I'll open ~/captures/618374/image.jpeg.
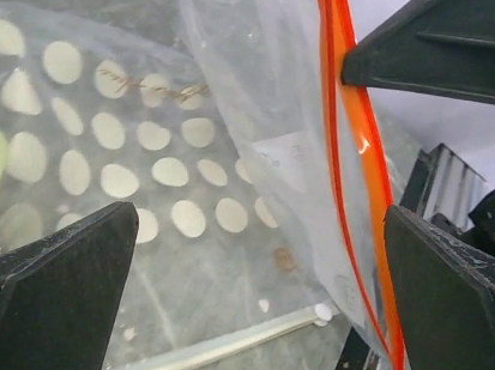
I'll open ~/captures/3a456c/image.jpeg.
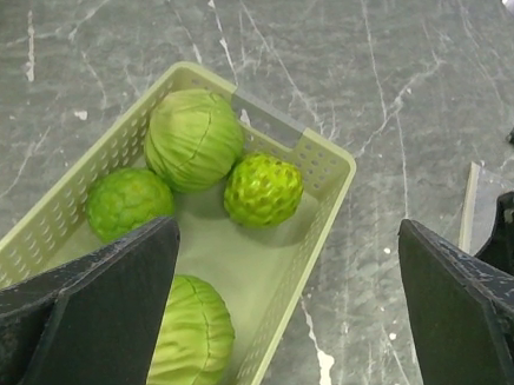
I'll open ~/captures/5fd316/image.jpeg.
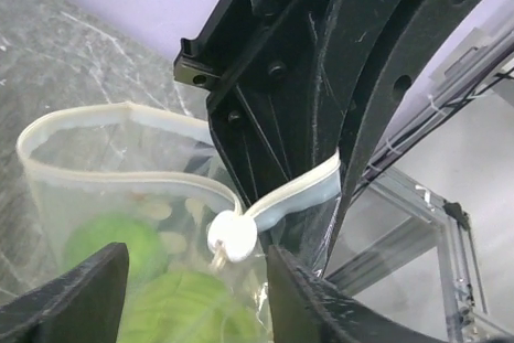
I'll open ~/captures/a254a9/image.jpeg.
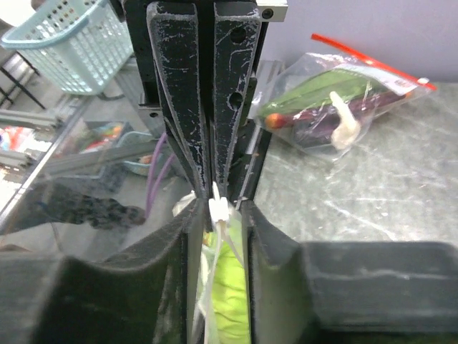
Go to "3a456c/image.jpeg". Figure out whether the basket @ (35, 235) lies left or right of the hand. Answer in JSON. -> {"estimate": "left"}
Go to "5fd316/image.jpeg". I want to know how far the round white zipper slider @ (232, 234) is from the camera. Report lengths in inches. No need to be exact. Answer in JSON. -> {"estimate_in": 5}
